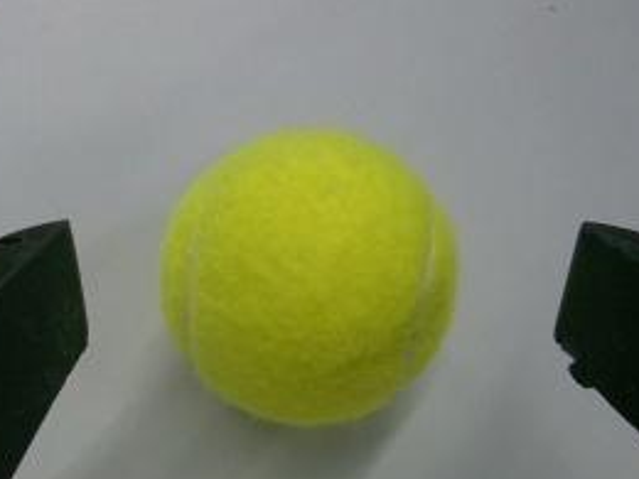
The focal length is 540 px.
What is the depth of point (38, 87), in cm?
18.5
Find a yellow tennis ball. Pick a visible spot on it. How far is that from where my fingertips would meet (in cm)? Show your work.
Where the fingertips would meet: pixel (310, 269), depth ≈ 10.8 cm
Yellow tennis ball: pixel (310, 276), depth ≈ 9.4 cm
Ahead = object depth - fingertip depth = 9.4 - 10.8 = -1.4 cm
Right of the fingertips ≈ 0.0 cm
Down from the fingertips ≈ 0.2 cm
Distance = sqrt(ahead^2 + right^2 + down^2) = sqrt((-1.4)^2 + 0.0^2 + 0.2^2) = 1.4 cm
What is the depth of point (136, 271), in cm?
15.7
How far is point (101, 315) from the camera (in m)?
0.149
